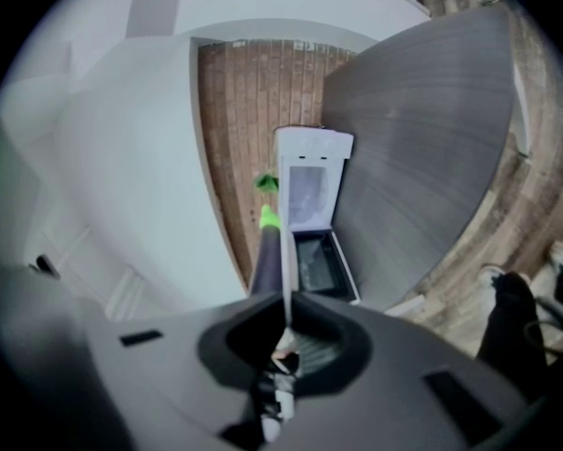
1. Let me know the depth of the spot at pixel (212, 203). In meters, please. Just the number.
0.819
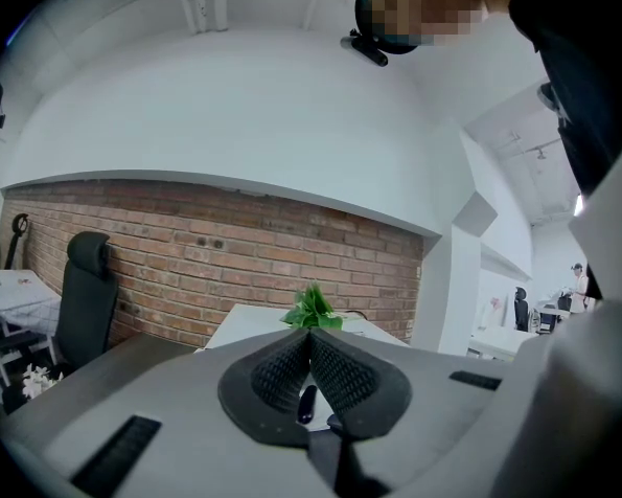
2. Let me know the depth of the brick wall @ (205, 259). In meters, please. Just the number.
0.542
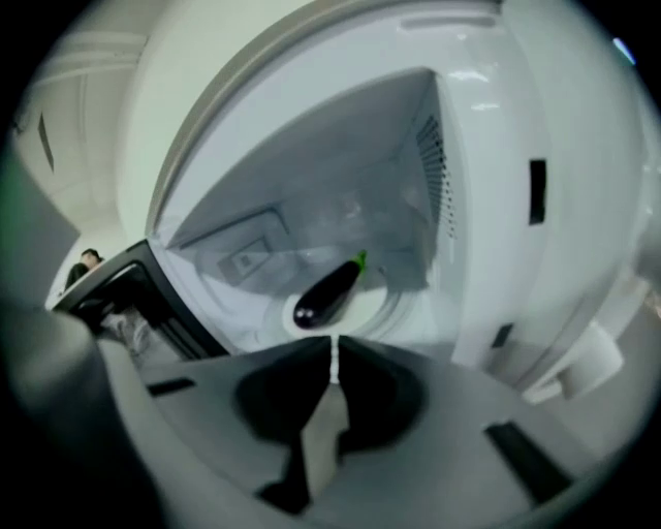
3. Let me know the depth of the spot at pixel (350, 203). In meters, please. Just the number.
0.288
